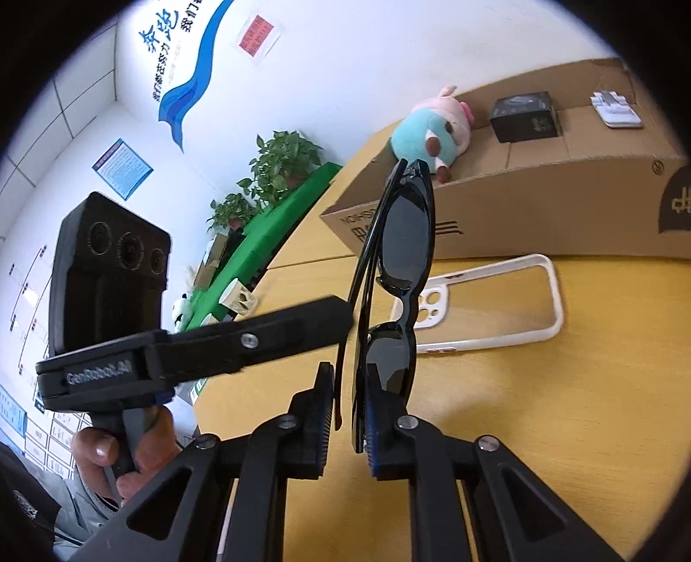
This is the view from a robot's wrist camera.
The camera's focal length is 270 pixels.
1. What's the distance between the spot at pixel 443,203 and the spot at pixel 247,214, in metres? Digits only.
2.138
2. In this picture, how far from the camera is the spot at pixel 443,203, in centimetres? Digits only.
19.4
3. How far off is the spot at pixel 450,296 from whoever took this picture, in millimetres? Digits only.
229
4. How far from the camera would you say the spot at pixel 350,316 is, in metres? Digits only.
0.104
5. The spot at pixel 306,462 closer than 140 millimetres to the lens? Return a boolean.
true
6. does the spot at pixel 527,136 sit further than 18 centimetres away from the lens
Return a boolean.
true
